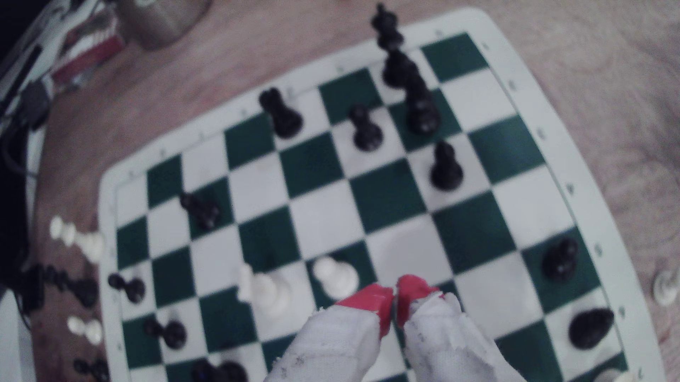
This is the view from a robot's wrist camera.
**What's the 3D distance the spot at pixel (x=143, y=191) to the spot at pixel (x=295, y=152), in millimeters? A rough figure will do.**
128 mm

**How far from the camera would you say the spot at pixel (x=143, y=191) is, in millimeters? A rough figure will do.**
296 mm

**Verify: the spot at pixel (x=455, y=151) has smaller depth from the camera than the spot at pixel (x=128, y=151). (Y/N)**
Y

